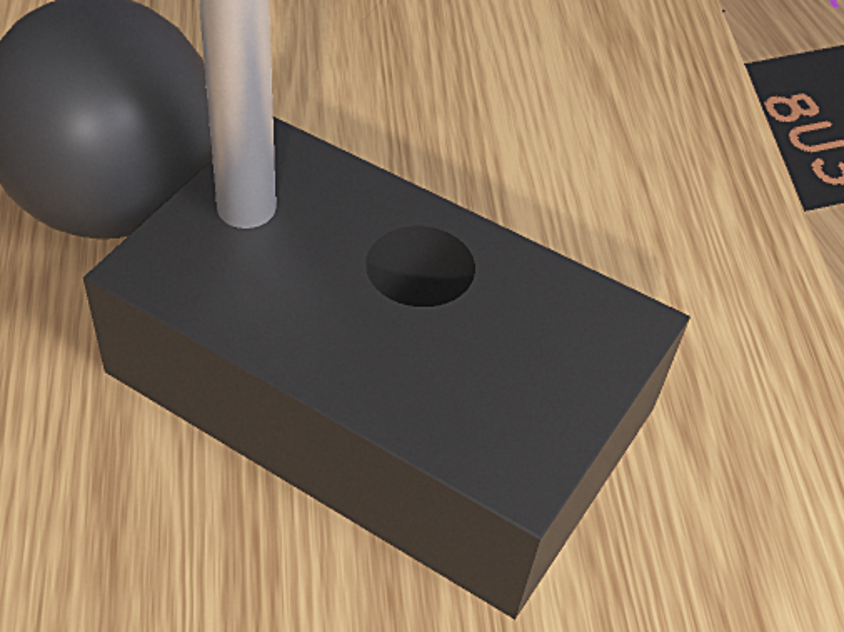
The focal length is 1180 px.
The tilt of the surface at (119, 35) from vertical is 69°.
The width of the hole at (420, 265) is 2.7 centimeters.
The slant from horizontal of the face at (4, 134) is 65°.
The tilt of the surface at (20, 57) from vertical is 55°.
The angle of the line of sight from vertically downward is 40°.
